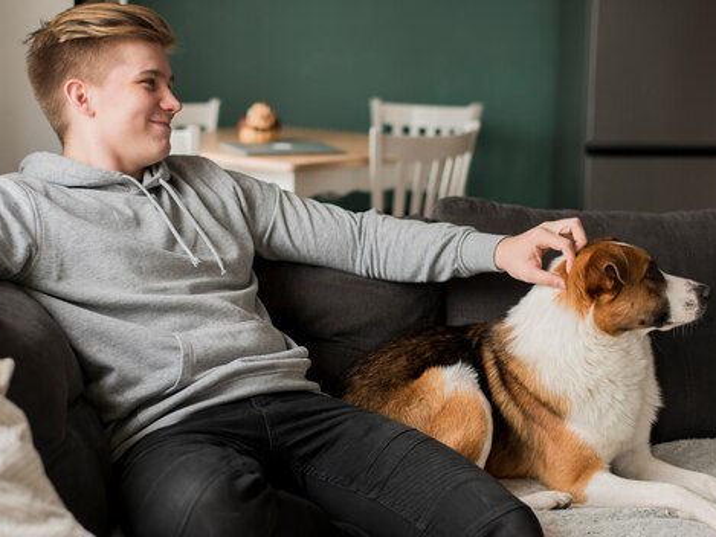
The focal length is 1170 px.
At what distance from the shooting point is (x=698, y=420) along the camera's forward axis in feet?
7.67

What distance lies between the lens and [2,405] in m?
1.43

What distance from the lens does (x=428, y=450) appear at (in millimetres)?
1848

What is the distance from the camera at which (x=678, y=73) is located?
178 inches

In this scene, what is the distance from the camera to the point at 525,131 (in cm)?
523

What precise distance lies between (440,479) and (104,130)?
838 mm

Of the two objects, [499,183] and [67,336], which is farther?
[499,183]

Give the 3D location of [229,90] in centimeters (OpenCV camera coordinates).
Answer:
(-54, -74, 490)

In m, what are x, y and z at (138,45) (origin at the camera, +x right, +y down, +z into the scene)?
(-0.38, -0.39, 2.03)

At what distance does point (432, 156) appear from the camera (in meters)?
3.79

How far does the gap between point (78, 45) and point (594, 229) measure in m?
1.07

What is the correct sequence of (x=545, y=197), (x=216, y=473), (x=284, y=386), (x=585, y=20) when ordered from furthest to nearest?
(x=545, y=197)
(x=585, y=20)
(x=284, y=386)
(x=216, y=473)

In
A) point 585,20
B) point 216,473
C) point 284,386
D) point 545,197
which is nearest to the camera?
point 216,473

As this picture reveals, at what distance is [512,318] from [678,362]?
39 centimetres

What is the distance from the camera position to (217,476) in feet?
5.47

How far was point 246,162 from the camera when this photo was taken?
12.1ft

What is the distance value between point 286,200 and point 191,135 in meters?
1.28

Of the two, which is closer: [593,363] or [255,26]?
[593,363]

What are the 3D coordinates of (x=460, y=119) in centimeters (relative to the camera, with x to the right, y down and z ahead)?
(40, -58, 461)

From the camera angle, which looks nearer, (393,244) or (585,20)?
(393,244)

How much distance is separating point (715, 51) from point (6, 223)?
3.37 m

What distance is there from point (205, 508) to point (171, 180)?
0.72 meters

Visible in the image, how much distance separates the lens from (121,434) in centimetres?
190
